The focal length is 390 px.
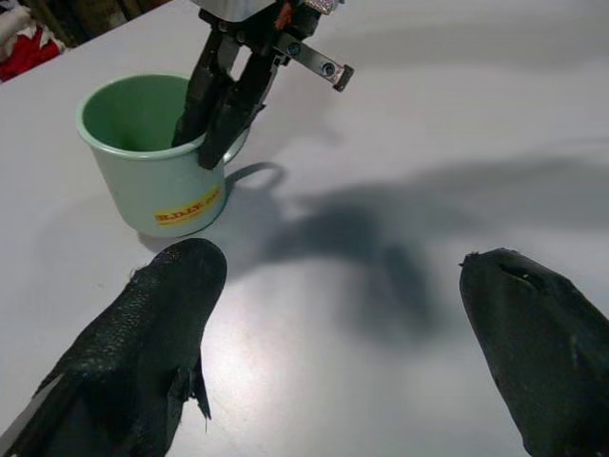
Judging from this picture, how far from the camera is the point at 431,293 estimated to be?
231mm

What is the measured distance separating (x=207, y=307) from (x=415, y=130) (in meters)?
0.285

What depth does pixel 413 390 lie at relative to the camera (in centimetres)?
19.9

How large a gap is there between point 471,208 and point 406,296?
8.7cm

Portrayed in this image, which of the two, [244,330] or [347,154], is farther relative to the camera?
[347,154]

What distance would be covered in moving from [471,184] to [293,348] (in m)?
0.175

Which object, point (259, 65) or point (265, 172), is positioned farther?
point (265, 172)

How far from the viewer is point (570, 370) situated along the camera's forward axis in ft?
0.205

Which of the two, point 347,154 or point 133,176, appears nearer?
point 133,176

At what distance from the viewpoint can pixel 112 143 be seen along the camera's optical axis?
0.791ft

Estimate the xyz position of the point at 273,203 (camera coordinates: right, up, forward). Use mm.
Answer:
(-27, 20, 291)

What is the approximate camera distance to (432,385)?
199mm

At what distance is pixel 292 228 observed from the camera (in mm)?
274

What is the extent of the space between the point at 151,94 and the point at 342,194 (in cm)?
14.6

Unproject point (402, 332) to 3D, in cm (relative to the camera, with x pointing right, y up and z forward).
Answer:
(5.2, -5.8, 21.9)

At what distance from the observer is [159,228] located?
0.250 m

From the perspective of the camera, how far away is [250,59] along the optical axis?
0.194 meters

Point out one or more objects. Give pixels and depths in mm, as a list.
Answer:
- mug (151,161): 207 mm
